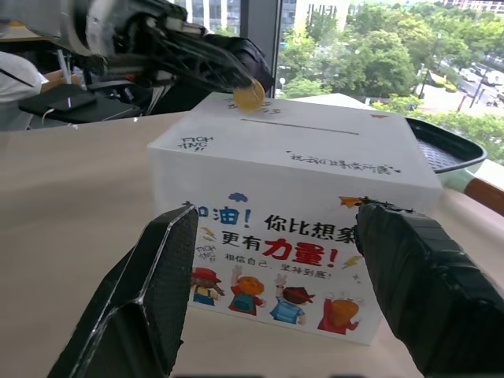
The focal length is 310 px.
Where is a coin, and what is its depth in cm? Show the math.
Location: (250, 96)
Opposite edges: (237, 105), (264, 89)
Size in pixels = sqrt((264 - 237)^2 + (105 - 89)^2) = 31 px
Physical size: about 2.4 cm
Depth = focal length * physical size / size in pixels = 310 * 2.4 / 31 = 24.0 cm
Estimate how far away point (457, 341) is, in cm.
6.1
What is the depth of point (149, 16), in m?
0.218
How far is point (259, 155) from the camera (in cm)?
17.8
